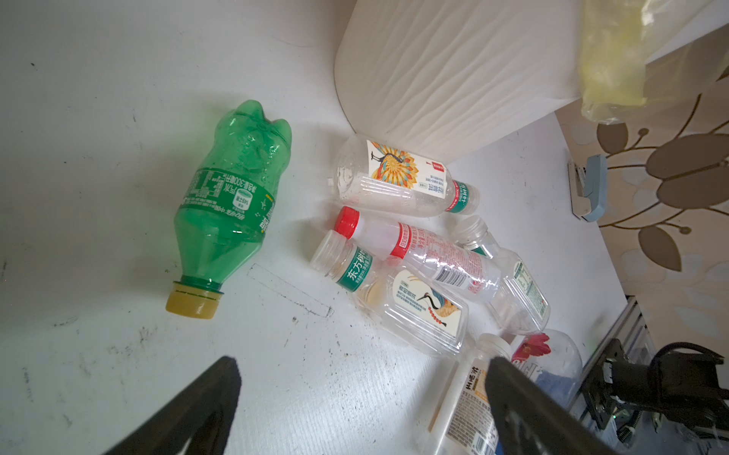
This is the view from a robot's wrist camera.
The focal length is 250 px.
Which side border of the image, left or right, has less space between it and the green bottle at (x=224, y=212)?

left

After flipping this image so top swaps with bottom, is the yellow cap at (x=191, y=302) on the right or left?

left

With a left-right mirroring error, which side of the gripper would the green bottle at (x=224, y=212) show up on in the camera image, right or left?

right

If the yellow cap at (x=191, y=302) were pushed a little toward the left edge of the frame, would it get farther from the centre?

yes

